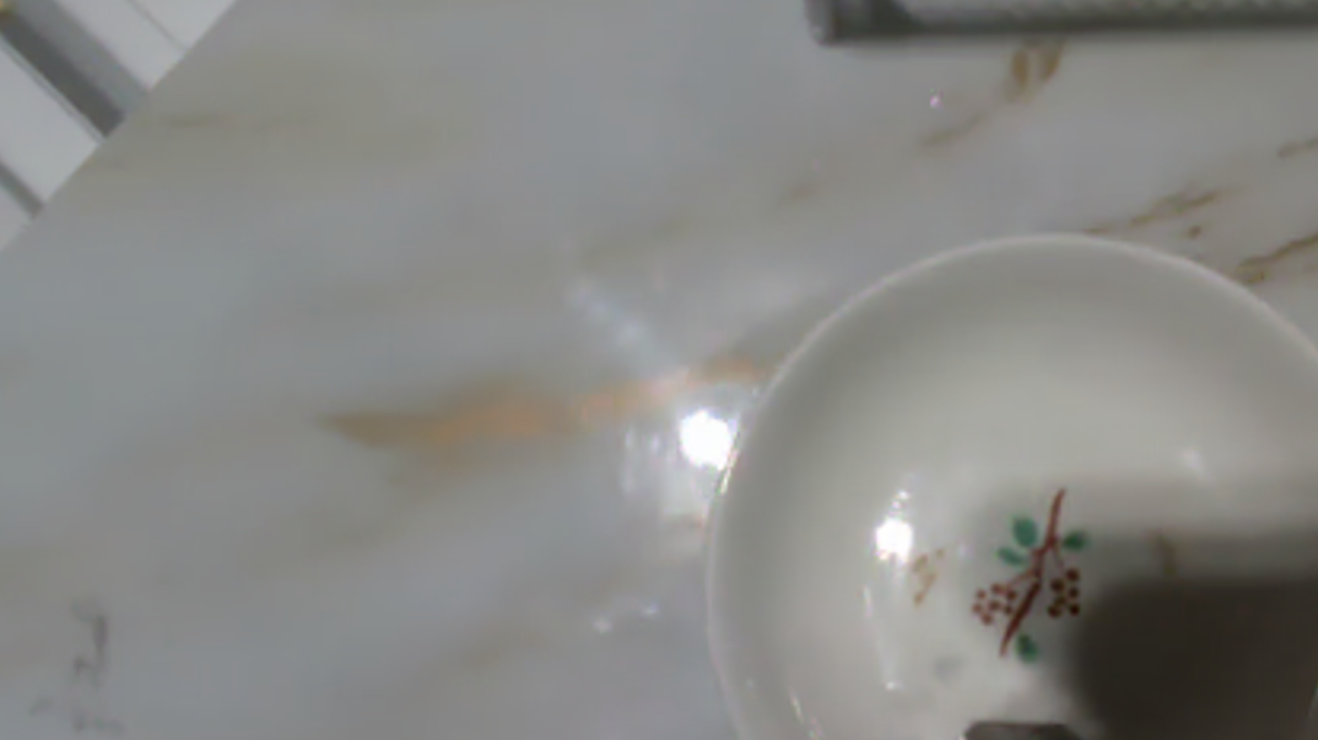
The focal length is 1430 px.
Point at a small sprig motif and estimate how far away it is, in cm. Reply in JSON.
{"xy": [1040, 554], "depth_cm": 21.8}
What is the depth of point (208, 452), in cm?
24.1
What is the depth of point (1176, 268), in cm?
20.6
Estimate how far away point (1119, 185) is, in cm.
23.2
